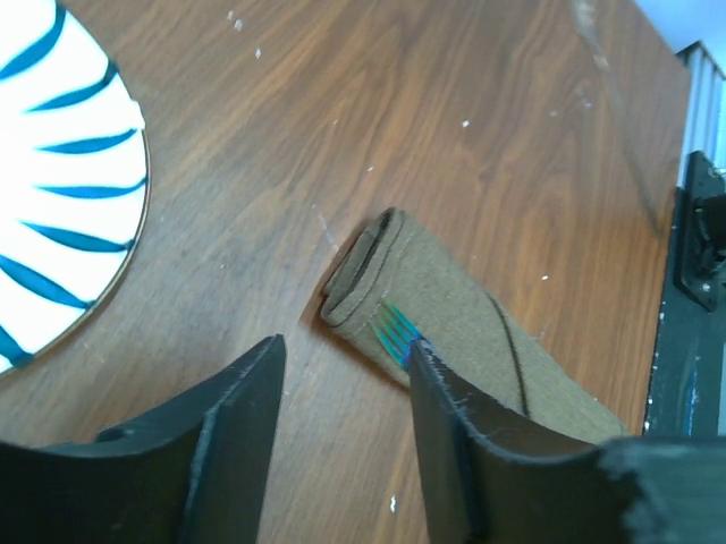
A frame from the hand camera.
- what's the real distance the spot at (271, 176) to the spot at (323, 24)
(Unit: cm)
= 12.2
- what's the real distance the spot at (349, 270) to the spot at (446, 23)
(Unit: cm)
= 24.3
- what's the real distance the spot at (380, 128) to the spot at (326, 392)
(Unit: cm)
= 17.9
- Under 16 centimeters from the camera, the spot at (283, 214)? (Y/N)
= N
